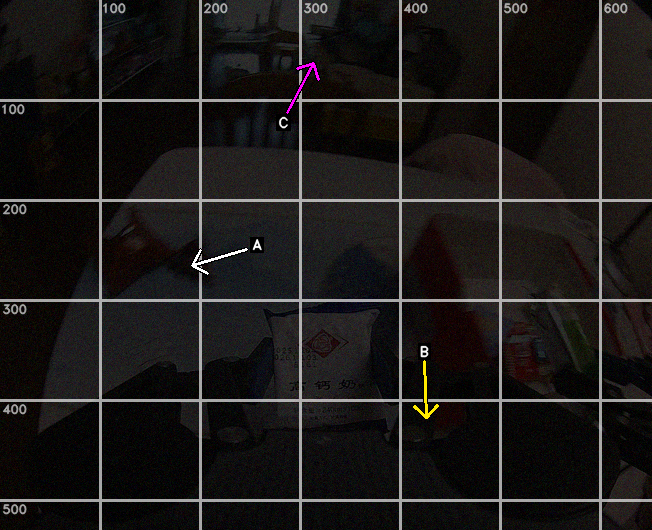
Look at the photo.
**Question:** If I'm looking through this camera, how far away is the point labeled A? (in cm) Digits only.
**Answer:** 31.7

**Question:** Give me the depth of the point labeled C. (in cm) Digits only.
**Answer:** 217.5

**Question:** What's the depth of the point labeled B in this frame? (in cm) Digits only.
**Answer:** 6.5

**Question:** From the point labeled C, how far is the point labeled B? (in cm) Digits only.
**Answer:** 278.4

